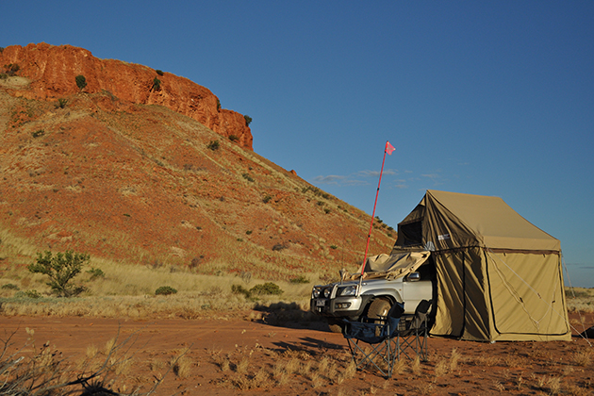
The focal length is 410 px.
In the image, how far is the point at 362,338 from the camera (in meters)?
6.79

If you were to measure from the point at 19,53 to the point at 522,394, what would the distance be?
250ft

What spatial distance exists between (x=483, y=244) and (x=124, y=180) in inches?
1573

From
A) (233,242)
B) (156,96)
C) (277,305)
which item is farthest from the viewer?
(156,96)

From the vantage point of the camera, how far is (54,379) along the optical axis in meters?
5.04

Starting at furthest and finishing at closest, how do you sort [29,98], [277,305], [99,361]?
1. [29,98]
2. [277,305]
3. [99,361]

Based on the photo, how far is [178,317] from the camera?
13.4m

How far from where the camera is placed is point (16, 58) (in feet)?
203

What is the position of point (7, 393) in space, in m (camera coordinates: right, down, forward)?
(-2.31, 1.56, 3.27)

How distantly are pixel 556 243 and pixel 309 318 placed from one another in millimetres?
7581

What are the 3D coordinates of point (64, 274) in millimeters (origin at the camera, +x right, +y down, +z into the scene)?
(-11194, 3701, 19781)

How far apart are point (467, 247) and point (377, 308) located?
268 centimetres

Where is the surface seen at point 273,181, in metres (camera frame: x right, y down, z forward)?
(-3.40, -2.43, 60.50)

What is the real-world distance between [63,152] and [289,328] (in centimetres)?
4217

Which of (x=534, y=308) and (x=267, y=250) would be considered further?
(x=267, y=250)

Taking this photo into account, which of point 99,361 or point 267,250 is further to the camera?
point 267,250

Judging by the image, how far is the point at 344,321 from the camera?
22.5 ft

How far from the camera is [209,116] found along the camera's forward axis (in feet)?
257

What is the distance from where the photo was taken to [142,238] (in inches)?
1420

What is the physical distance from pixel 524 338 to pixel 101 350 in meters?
9.16

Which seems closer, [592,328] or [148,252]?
[592,328]

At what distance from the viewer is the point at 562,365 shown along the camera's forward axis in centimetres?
706

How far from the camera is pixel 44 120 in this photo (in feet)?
168
